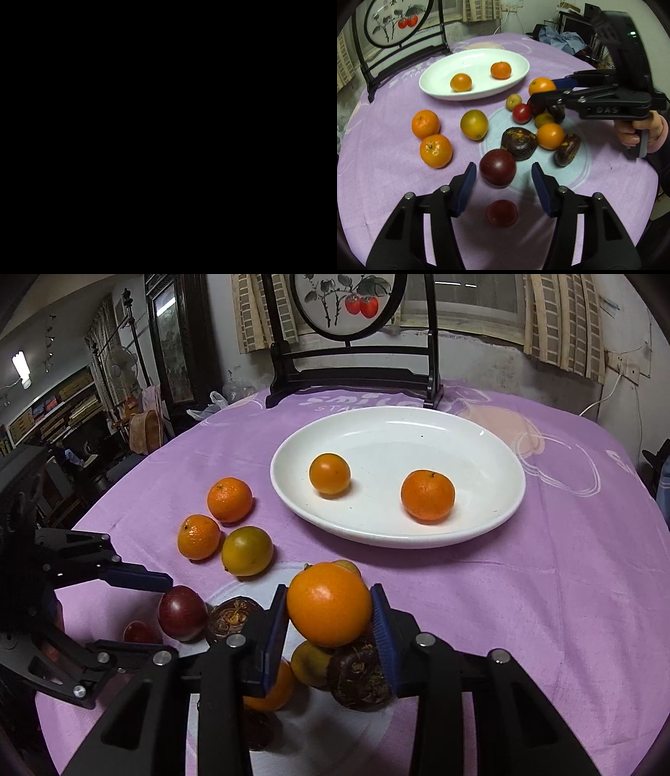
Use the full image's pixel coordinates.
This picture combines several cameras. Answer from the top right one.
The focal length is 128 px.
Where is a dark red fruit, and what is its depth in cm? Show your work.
Pixel: (498, 167)
Edge pixels: (481, 159), (515, 175)
Span in the image = sqrt((515 - 481)**2 + (175 - 159)**2) = 38 px
Real span ~ 3.7 cm
Depth = focal length * real span / span in the image = 128 * 3.7 / 38 = 12.5 cm
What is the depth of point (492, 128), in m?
0.187
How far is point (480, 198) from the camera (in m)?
0.126
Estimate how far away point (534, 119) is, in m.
0.186
